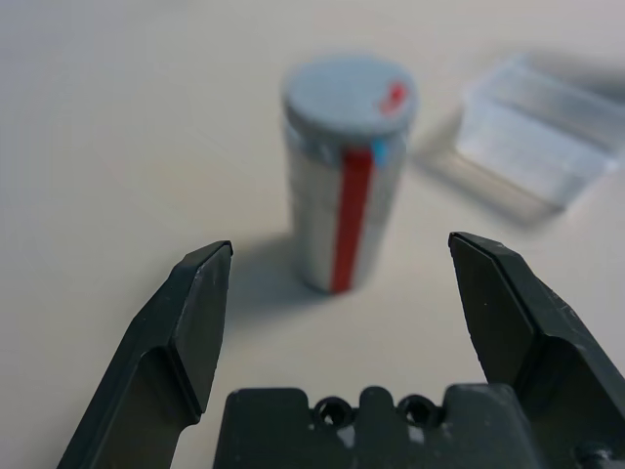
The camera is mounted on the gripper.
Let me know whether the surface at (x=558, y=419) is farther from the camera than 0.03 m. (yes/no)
yes

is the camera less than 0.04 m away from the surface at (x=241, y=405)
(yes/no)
no

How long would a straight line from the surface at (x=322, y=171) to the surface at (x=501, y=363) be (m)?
The real-world distance between the surface at (x=322, y=171) and the surface at (x=501, y=363) is approximately 0.087 m.

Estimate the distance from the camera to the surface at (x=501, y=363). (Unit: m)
The surface at (x=501, y=363) has a depth from the camera of 0.091 m.

